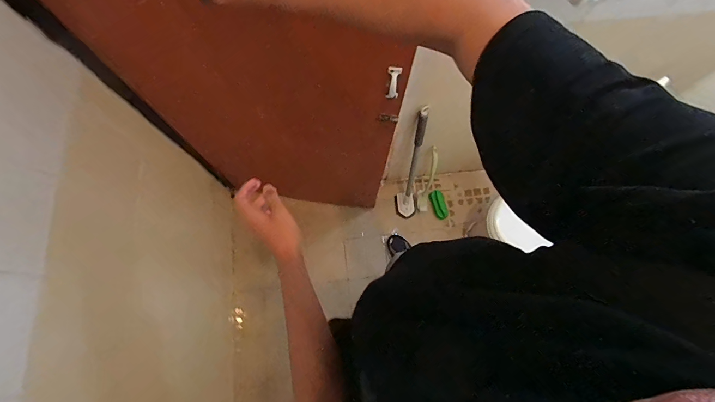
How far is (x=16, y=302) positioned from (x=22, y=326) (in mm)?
51

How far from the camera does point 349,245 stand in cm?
175.8

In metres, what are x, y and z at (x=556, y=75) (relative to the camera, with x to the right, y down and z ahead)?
(0.166, -0.105, 0.275)

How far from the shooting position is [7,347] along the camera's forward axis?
576 mm

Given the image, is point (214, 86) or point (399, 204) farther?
point (399, 204)

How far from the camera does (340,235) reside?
1754 mm

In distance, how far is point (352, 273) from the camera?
5.754 feet

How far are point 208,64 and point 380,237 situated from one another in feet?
3.738

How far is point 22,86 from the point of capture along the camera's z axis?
64.5cm

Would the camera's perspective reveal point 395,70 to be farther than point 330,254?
No

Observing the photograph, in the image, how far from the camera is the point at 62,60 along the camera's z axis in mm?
726

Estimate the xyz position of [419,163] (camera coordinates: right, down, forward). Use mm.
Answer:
(332, -201, 1744)

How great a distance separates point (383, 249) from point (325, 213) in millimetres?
369

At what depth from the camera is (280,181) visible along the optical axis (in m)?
1.708

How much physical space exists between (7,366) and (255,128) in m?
1.105

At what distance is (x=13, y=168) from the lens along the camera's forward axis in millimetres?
607

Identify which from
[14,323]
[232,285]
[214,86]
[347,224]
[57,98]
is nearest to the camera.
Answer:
[14,323]

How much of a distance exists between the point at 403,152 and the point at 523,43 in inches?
56.58

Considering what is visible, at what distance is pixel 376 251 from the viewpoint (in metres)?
1.774

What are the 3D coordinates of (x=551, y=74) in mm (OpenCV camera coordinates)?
(164, -107, 278)

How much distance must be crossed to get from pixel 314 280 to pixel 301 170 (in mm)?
560

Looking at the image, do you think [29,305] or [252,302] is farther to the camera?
[252,302]

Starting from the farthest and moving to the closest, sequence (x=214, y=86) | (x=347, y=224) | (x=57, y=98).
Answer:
(x=347, y=224), (x=214, y=86), (x=57, y=98)
